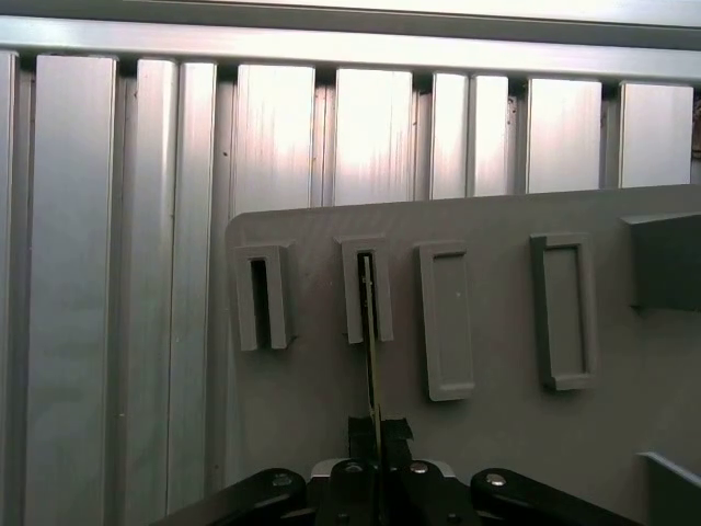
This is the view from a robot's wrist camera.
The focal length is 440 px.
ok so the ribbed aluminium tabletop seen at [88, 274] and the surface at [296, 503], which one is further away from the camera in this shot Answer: the ribbed aluminium tabletop seen at [88, 274]
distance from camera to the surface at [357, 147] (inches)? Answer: 6.9 in
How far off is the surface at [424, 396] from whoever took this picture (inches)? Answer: 6.6 in
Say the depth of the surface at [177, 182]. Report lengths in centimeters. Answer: 17.4 cm
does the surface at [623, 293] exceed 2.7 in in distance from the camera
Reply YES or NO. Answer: YES
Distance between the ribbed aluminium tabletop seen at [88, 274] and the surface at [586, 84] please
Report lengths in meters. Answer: 0.218 m
